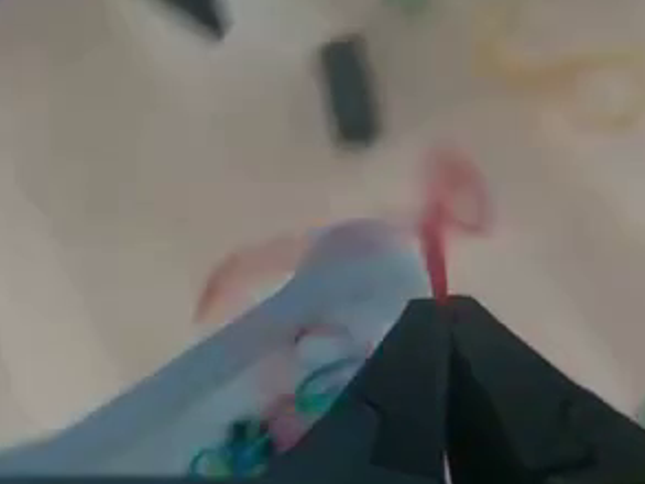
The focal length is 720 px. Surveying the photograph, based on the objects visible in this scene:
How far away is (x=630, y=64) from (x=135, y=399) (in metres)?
0.274

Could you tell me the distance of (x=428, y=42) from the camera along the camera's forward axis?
36.5 cm

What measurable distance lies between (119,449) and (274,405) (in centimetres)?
7.0

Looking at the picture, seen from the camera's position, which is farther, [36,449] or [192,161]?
[192,161]

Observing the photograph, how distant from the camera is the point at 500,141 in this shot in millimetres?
340

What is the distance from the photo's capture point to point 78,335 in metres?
0.353

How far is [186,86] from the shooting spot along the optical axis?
385 mm

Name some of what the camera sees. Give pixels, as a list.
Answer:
- red rubber band (436,232)

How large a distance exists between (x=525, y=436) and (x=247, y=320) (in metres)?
0.225

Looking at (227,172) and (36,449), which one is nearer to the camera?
(36,449)

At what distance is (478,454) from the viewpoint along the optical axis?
3.09 inches

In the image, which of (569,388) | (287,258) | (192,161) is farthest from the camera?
(192,161)

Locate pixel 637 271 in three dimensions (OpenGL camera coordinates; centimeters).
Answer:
(13.9, -1.3, -30.9)

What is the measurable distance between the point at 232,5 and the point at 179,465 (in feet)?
0.794

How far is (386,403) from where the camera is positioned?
0.072m

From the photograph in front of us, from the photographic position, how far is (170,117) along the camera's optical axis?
15.00 inches

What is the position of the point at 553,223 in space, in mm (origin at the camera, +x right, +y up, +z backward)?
(107, 9, -323)

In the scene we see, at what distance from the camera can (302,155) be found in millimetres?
359
